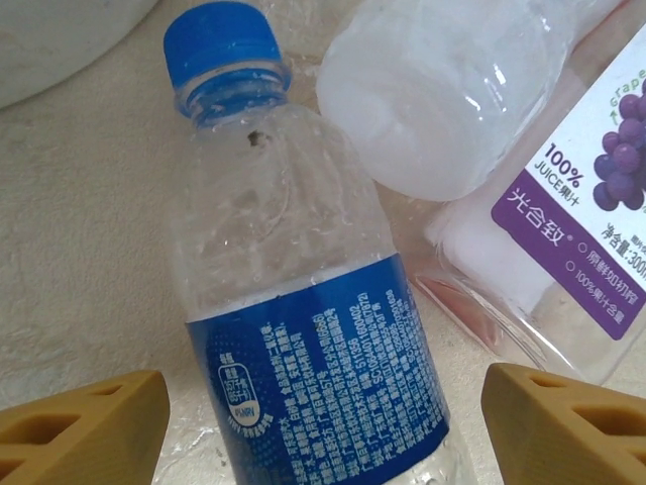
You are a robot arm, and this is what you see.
From the camera's perspective, is 'to the right of the grape juice bottle seen at [565, 222]' a wrong description of where the blue-label bottle seen at [303, 333] is? yes
If the blue-label bottle seen at [303, 333] slid steadily leftward across the picture while the grape juice bottle seen at [565, 222] stayed put, would their side-to-side gap shrink at first? no
